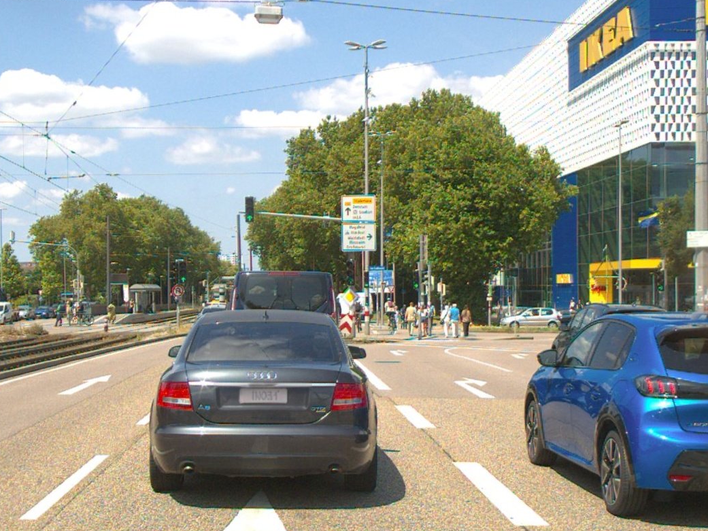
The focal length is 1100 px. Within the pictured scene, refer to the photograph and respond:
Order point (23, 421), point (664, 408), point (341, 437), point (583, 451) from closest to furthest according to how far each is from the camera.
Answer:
point (664, 408) → point (341, 437) → point (583, 451) → point (23, 421)

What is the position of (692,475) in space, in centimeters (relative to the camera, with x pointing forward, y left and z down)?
(715, -218, 129)

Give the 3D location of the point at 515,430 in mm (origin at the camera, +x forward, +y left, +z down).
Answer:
(13440, -1968, 1918)

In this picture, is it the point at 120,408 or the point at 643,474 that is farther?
the point at 120,408

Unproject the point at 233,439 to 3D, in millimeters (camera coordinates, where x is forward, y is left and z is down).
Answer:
(7908, 872, 1206)

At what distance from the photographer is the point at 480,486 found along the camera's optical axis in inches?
359

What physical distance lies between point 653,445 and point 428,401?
32.3 feet

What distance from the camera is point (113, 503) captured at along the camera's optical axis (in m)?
8.21

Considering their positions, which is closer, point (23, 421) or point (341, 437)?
point (341, 437)

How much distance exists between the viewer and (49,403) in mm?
16351

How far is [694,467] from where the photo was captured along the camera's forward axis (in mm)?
7141

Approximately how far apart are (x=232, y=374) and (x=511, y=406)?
926 centimetres

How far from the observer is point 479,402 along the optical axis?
17.4 metres

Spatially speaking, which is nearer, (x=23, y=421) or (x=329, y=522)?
(x=329, y=522)

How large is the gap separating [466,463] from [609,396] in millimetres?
2447

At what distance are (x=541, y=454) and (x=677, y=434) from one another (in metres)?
4.16

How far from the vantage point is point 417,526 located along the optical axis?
24.7ft

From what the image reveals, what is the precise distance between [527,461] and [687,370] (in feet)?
11.5

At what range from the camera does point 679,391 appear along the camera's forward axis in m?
7.41

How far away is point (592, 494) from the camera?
29.1 ft

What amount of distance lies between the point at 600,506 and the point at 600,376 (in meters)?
1.03

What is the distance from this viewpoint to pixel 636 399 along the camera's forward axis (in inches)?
305

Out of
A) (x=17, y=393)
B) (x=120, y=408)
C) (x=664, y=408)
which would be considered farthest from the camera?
(x=17, y=393)
